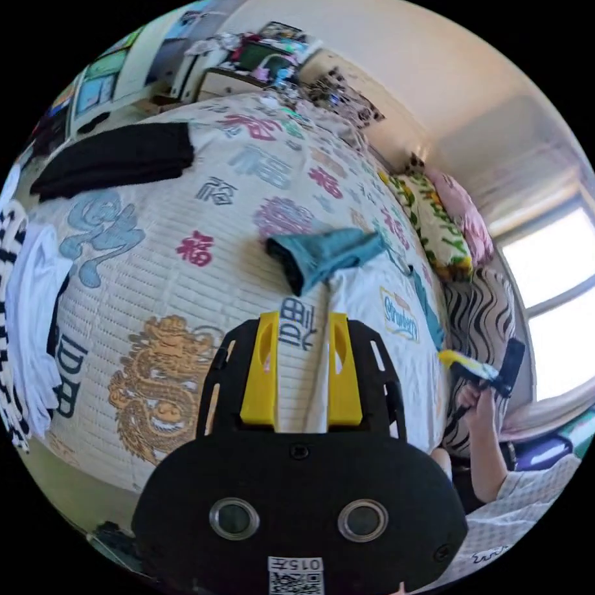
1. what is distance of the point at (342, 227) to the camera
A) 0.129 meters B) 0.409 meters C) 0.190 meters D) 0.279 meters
B
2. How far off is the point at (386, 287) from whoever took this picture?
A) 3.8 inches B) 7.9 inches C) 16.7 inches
C
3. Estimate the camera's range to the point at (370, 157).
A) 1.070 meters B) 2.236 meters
A
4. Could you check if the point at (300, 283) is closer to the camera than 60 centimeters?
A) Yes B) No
A
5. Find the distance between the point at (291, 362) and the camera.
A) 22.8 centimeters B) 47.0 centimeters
A
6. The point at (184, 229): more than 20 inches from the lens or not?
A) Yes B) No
B
